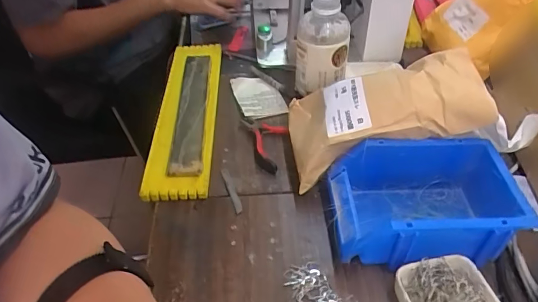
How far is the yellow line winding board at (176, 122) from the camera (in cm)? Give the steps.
Endpoints: (189, 45), (172, 200)
Actual size ≈ 23.2 cm
Apparent size = sqrt((189 - 172)^2 + (200 - 45)^2) = 156 px
Focal length ≈ 420 px
Depth = focal length * actual size / apparent size = 420 * 23.2 / 156 = 62.5 cm
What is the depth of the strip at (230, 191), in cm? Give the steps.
Endpoints: (223, 168), (240, 213)
Actual size ≈ 5.9 cm
Apparent size = sqrt((240 - 223)^2 + (213 - 168)^2) = 48 px
Depth = focal length * actual size / apparent size = 420 * 5.9 / 48 = 51.6 cm
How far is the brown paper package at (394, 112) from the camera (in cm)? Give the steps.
Endpoints: (293, 149), (482, 78)
Actual size ≈ 23.7 cm
Apparent size = sqrt((482 - 293)^2 + (149 - 78)^2) = 202 px
Depth = focal length * actual size / apparent size = 420 * 23.7 / 202 = 49.3 cm
